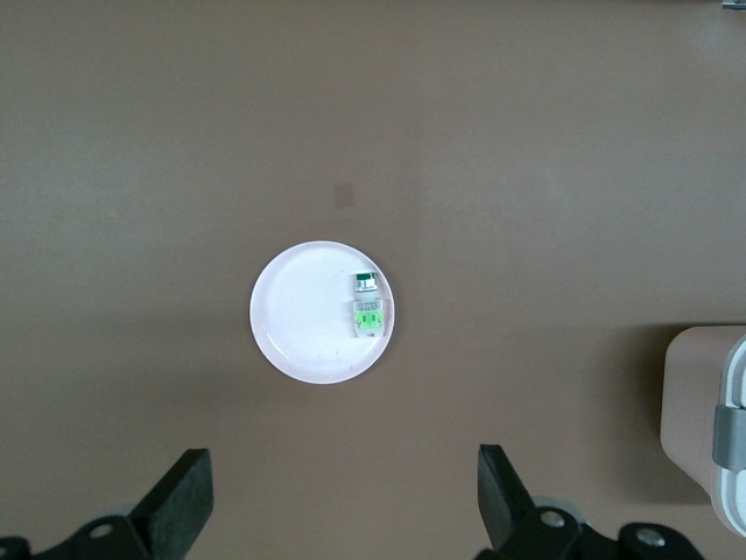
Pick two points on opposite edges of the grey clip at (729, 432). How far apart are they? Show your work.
Real size ≈ 6.5 cm
Edges: (729, 407), (729, 469)
Size in the image = 469 - 407 = 62 px
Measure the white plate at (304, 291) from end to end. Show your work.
Real size ≈ 18.5 cm
Edges: (250, 312), (393, 312)
Size in the image = 393 - 250 = 143 px
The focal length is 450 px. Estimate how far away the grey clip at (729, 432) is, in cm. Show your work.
Depth = focal length × real size / size in the image = 450 × 6.5 / 62 = 47.2 cm
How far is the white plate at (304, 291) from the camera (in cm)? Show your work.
Depth = focal length × real size / size in the image = 450 × 18.5 / 143 = 58.2 cm
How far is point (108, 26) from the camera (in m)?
0.558
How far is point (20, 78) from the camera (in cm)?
56.0
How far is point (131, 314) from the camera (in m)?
0.589
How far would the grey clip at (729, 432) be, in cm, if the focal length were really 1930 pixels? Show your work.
Depth = focal length × real size / size in the image = 1930 × 6.5 / 62 = 202.3 cm
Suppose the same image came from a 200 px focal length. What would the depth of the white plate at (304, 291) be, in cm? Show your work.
Depth = focal length × real size / size in the image = 200 × 18.5 / 143 = 25.9 cm
